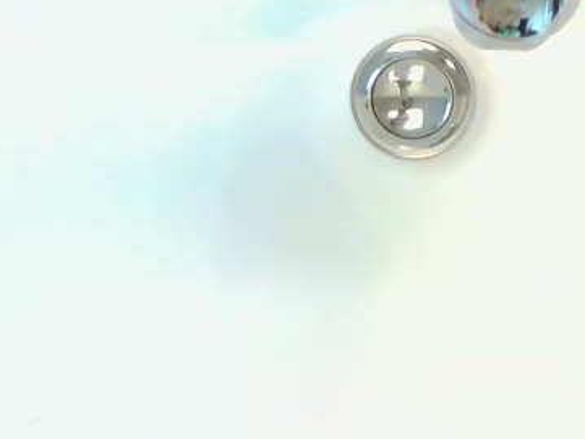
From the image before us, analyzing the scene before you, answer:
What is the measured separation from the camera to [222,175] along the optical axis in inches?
15.94

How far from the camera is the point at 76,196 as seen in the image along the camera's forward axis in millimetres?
406

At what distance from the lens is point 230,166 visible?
1.328 feet

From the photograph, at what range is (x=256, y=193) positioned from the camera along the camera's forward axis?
404mm

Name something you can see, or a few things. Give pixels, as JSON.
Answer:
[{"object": "round drain", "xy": [414, 96]}]

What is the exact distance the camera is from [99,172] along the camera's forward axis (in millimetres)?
405

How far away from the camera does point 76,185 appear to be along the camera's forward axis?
1.331ft
